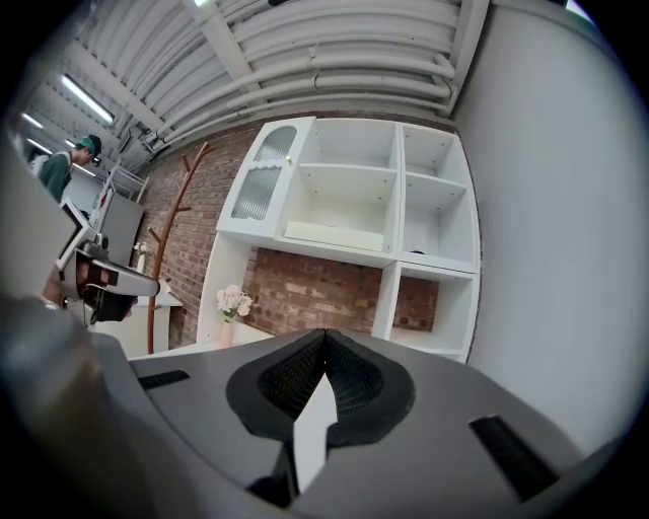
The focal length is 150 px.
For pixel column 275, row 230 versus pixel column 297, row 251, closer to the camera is pixel column 275, row 230.
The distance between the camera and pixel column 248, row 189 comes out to 22.8 inches.
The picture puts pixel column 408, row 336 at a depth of 20.1 inches.
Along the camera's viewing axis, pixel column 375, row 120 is 21.7 inches out.
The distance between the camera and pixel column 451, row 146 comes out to 20.0 inches.
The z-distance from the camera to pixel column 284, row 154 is 22.7 inches.
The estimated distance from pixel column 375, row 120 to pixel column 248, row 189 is 25.8 inches.
